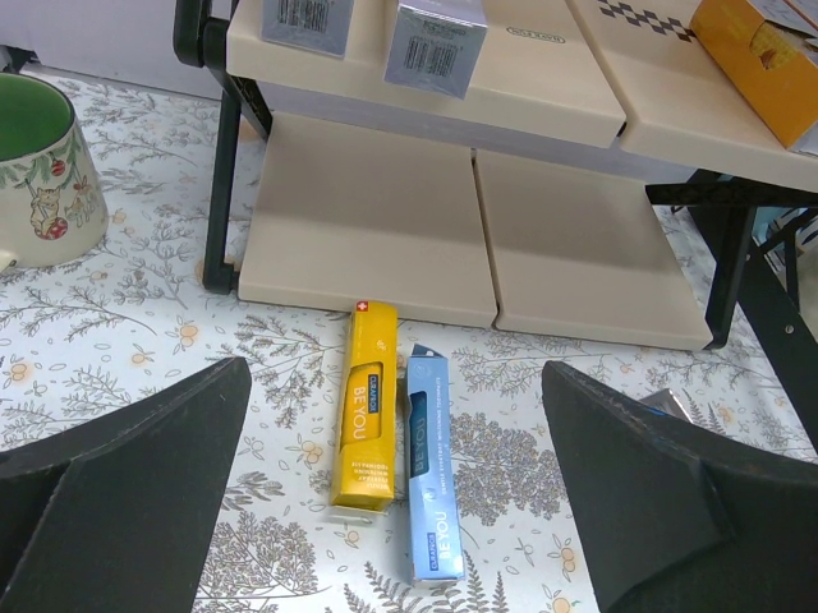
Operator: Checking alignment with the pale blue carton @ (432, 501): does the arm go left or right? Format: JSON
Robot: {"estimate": "right"}
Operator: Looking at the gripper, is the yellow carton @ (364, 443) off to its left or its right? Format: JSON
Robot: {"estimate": "left"}
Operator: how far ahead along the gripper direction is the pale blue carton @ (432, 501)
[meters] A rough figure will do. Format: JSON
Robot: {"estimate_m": 0.03}
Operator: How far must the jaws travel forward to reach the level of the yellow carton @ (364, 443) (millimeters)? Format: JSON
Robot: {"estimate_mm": 71}
